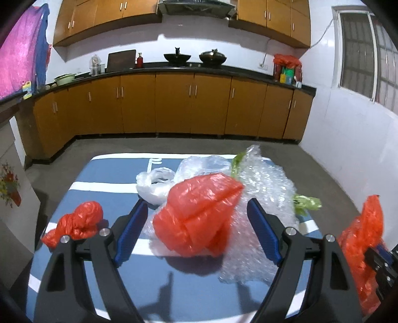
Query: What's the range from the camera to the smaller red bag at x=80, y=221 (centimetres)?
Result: 16.5
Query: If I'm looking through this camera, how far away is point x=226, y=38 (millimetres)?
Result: 1483
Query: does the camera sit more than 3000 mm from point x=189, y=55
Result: Nope.
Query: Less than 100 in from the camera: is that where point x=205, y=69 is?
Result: Yep.
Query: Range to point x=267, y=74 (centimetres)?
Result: 176.5
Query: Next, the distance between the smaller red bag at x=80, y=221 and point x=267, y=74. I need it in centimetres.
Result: 241.0
